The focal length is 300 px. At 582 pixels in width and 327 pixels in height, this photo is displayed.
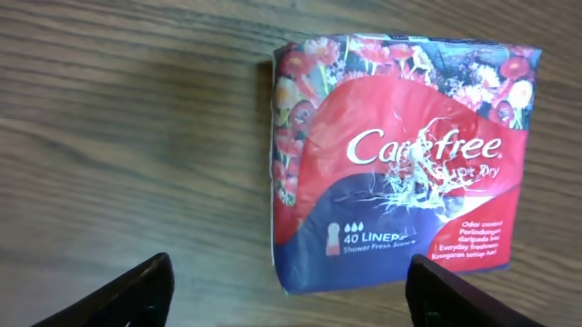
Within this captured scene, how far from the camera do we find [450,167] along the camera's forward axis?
12.8 centimetres

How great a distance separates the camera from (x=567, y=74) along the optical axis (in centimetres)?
20.8

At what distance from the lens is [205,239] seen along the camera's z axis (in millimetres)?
188

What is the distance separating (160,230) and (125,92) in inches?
3.31

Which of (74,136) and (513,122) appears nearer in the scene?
(513,122)

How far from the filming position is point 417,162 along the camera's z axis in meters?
0.124

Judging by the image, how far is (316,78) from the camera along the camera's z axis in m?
0.110

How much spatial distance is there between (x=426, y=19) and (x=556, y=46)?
0.101 m

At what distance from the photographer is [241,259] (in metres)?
0.195

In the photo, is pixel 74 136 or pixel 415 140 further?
pixel 74 136

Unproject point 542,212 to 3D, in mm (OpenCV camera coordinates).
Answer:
(200, 39, 230)

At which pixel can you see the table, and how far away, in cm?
[108, 108], 16.3 cm

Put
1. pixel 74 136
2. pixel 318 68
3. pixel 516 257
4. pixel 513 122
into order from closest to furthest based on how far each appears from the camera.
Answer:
pixel 318 68, pixel 513 122, pixel 74 136, pixel 516 257

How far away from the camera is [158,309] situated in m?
0.085

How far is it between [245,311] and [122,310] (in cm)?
15.3

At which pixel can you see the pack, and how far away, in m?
(399, 163), 0.122 m

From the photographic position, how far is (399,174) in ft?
0.403

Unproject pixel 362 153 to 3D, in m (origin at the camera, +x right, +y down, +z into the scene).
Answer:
(0.030, -0.003, 0.118)

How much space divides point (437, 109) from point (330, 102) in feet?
0.152
